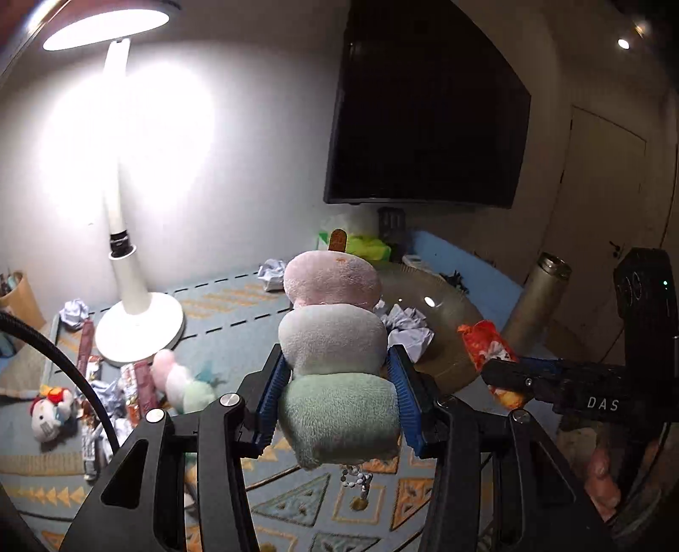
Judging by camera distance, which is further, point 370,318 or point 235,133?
point 235,133

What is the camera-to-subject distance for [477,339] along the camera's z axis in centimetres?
17.2

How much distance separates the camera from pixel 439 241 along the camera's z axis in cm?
58.6

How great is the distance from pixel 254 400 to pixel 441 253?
0.593 m

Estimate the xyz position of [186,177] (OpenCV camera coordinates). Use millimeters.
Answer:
(-240, -170, 344)

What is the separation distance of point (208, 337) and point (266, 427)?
1.018 feet

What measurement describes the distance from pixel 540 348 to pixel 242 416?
1.808ft

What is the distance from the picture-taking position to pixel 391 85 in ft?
1.112

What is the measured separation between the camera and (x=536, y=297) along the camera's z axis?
30.9 centimetres

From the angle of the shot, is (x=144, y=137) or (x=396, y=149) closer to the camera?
(x=144, y=137)

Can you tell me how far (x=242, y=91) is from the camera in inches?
12.42

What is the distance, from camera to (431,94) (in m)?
0.388

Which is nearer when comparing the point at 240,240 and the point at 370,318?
the point at 370,318

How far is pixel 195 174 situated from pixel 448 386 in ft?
1.505

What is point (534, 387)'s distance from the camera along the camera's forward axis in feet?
0.394

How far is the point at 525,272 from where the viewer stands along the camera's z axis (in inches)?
79.14

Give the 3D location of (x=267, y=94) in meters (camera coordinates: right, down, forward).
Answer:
(-0.116, -0.314, 0.341)

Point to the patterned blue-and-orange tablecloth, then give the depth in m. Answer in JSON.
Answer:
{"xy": [296, 505], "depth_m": 0.172}
